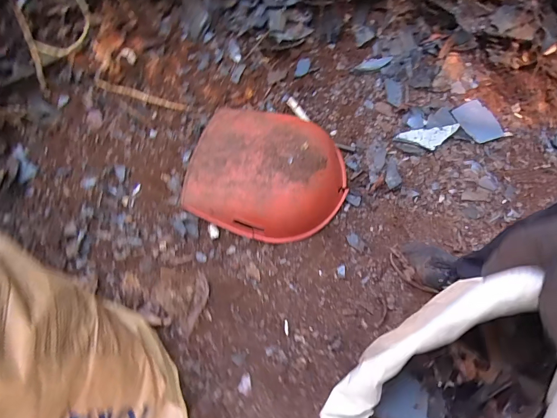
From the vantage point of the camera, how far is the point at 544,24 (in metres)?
0.890

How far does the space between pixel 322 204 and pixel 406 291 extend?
0.972 feet

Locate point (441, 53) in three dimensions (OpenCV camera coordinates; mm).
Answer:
(498, -475, 1048)

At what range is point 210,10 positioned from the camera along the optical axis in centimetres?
107.1

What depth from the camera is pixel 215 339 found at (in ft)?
2.550

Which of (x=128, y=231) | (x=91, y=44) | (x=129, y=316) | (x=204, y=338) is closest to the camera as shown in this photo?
(x=129, y=316)

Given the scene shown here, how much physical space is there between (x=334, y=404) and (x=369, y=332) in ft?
1.318

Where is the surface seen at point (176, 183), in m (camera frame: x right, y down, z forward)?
(-0.280, -0.071, 0.946)

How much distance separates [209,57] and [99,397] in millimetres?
926

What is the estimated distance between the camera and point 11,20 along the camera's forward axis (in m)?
0.947

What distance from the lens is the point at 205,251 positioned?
90.1 cm

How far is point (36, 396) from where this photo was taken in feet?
1.108

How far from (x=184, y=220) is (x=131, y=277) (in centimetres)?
19.5

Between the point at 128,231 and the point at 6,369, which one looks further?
the point at 128,231

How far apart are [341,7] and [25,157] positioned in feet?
3.292

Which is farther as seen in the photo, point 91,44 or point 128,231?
point 91,44

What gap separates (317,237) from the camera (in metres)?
0.904

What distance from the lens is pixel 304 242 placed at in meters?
0.900

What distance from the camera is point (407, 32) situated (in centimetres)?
106.7

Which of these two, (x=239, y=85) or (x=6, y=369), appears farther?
(x=239, y=85)

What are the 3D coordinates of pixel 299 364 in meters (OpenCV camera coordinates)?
(0.047, 0.353, 0.780)

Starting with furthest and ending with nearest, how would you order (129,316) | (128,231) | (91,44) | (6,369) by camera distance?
(91,44) > (128,231) > (129,316) > (6,369)

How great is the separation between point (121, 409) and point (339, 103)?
94.1 centimetres
